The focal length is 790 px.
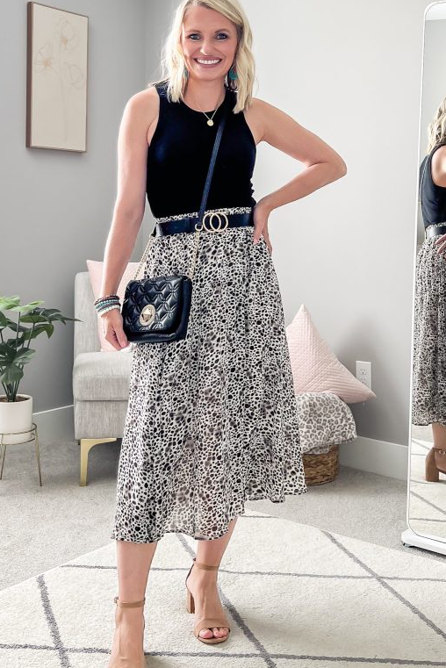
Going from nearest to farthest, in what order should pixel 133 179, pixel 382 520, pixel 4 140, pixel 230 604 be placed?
pixel 133 179
pixel 230 604
pixel 382 520
pixel 4 140

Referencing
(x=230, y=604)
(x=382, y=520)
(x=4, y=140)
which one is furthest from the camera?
(x=4, y=140)

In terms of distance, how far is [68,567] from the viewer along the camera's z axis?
230cm

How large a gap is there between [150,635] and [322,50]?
2.48 metres

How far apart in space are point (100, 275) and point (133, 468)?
1.91 meters

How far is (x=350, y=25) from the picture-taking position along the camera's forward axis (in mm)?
3258

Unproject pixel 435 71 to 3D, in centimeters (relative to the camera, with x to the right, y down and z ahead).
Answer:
(65, -81, 243)

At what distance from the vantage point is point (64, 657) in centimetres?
181

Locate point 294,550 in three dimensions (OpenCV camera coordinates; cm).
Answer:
(22, 68, 249)

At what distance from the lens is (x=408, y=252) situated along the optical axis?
3.21 metres

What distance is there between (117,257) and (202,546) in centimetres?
76

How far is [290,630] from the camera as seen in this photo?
1989 millimetres

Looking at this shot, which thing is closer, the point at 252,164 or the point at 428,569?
the point at 252,164

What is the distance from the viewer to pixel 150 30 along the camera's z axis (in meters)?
3.95

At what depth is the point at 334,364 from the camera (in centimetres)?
326

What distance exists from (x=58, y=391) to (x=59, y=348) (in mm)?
203

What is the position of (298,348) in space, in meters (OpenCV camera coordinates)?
(0.32, 0.06, 3.30)

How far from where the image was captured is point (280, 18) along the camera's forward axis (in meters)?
3.47

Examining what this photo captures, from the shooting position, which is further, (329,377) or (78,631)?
(329,377)

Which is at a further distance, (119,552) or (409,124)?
(409,124)

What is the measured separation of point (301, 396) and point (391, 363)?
446mm

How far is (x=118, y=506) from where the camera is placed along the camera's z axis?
1.72 metres

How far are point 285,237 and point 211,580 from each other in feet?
6.31
